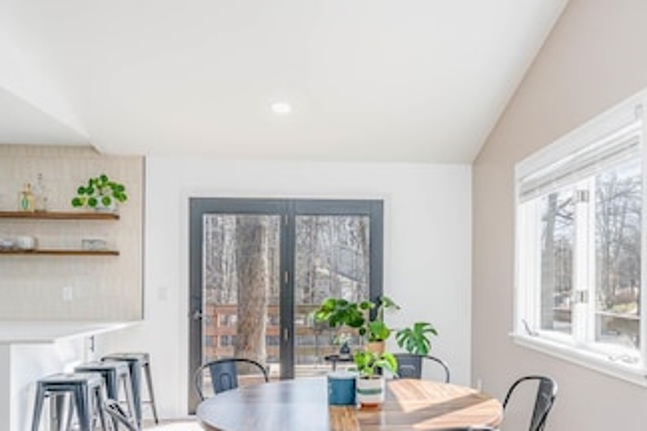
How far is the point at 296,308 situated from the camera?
16.9ft

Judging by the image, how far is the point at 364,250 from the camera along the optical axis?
206 inches

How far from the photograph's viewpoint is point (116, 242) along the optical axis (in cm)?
520

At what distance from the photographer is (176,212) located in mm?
5224

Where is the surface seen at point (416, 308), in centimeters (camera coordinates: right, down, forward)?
(83, 83, 517)

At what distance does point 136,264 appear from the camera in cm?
518

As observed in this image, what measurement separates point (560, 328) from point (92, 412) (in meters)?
3.04

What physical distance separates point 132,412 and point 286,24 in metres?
2.93

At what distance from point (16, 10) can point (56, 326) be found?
2156mm

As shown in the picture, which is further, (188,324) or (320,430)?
(188,324)

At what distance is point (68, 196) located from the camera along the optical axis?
5.28m

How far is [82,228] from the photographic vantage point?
5.23 m

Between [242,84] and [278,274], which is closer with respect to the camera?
[242,84]

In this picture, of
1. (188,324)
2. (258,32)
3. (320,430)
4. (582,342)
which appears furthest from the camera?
(188,324)

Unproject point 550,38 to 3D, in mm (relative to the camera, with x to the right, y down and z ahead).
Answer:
(1363, -1043, 3603)

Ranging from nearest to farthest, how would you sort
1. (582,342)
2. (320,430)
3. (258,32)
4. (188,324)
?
(320,430), (582,342), (258,32), (188,324)

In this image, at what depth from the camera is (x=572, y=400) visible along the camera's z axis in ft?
10.0

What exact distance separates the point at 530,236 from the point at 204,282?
272 centimetres

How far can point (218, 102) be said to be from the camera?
450 cm

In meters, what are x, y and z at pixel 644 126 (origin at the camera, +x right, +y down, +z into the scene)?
(1.37, -0.38, 2.50)

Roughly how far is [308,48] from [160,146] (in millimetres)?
1799

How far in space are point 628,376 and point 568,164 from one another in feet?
4.24

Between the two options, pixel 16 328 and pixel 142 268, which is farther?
pixel 142 268
